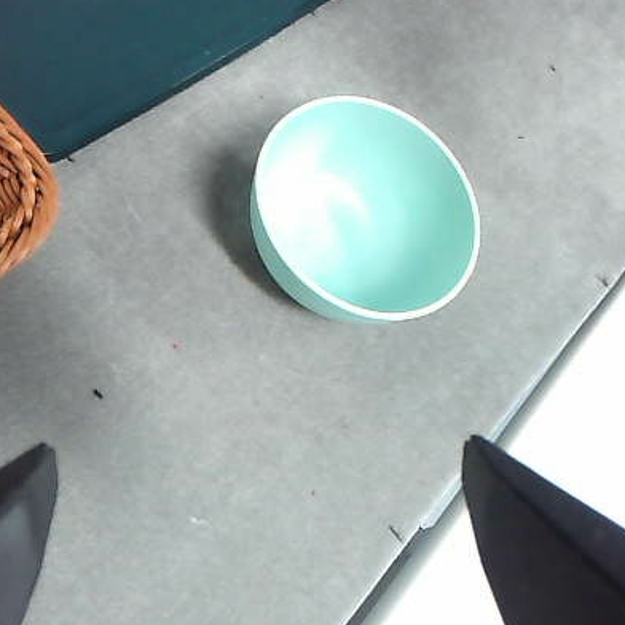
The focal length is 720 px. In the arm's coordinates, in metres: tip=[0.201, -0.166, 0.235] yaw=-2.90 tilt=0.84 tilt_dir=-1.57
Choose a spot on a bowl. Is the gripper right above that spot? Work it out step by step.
Bowl: pixel (365, 220)
Going straight down, the gripper lands at: (133, 567)
Offset right in the image ≈ 0.117 m
Offset up in the image ≈ 0.187 m
Image right, in the arm's axes = (cos(yaw), sin(yaw)) = (cos(-2.90), sin(-2.90)) = (-0.971, -0.239)
Image up, in the arm's axes = (-sin(yaw), cos(yaw)) = (0.239, -0.971)
Move = offset right × image right + offset up × image up = 0.117 × (-0.971, -0.239) + 0.187 × (0.239, -0.971) = (-0.069, -0.210) m
Goal = tip + move = (0.201, -0.166) + (-0.069, -0.210) = (0.132, -0.376) m
Distance to move = √((-0.069)² + (-0.210)²) = 0.221 m
Lined up (within 0.02 m)? 0.221 ≥ 0.02, so no
